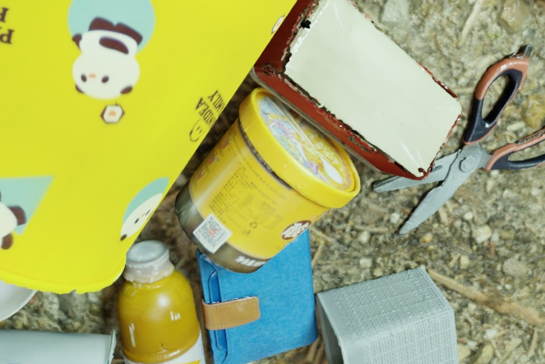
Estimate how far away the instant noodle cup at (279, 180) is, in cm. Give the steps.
Endpoints: (314, 128), (213, 262)
True span ≈ 13.8 cm
Span in pixels = √((314 - 213)² + (262 - 128)²) = 168 px
Focal length ≈ 750 px
Distance = focal length · true span / span in pixels = 750 · 13.8 / 168 = 61.6 cm
